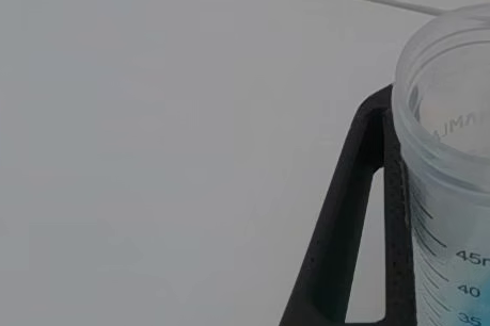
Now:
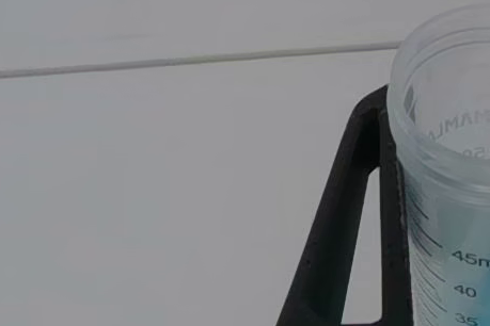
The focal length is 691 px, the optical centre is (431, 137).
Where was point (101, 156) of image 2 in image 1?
out of view
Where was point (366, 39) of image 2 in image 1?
out of view
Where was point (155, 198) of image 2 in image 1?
out of view
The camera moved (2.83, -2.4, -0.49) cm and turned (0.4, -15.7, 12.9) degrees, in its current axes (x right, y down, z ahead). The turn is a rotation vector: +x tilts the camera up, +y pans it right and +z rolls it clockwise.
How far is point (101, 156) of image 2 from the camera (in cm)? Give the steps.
Same point in image 1: out of view, so can't triangulate
Depth by eye: about 36.1 cm
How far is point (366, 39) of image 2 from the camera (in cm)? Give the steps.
Same point in image 1: out of view, so can't triangulate
Depth by eye: about 42.0 cm
